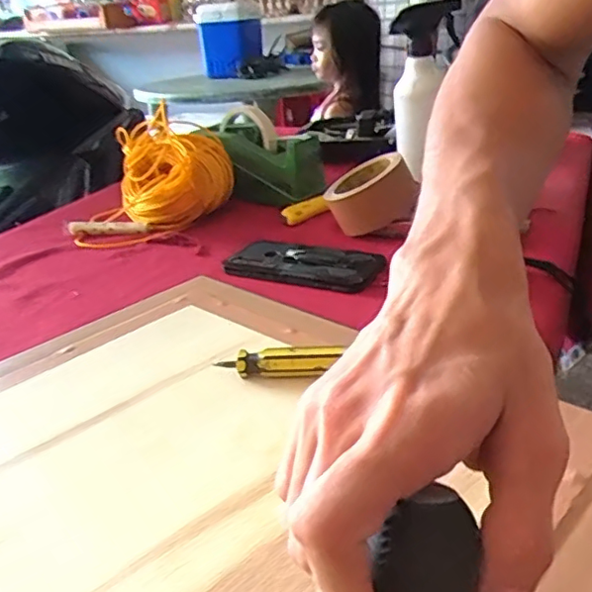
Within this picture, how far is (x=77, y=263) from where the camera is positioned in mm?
697

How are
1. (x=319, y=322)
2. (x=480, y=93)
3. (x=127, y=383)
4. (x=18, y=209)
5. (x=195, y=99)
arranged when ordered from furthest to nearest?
(x=195, y=99)
(x=18, y=209)
(x=319, y=322)
(x=127, y=383)
(x=480, y=93)

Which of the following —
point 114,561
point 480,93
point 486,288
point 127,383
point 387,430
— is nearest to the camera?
point 387,430

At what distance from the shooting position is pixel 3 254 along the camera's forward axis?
710mm

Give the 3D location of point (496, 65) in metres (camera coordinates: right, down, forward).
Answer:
(0.107, -0.123, 0.315)

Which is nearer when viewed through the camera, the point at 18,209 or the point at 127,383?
the point at 127,383

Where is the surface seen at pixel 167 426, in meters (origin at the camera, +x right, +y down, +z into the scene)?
(-0.077, 0.079, 0.357)

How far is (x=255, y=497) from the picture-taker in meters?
0.29

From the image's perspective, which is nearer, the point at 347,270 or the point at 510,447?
the point at 510,447

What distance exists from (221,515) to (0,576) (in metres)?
0.10

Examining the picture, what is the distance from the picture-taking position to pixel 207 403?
14.84 inches

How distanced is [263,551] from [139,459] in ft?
0.34

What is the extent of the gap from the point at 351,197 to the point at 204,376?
317mm

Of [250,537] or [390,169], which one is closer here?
[250,537]

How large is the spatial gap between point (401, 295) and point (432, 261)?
0.74 inches

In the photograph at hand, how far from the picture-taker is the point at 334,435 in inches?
7.05

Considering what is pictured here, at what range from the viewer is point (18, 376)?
42.9 centimetres

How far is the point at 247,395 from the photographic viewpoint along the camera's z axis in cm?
38.0

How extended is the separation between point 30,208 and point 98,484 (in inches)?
44.02

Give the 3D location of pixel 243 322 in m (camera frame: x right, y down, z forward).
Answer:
(-0.043, 0.021, 0.474)

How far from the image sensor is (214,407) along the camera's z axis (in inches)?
14.64

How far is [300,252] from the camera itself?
0.64 meters

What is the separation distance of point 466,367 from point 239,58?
96.49 inches
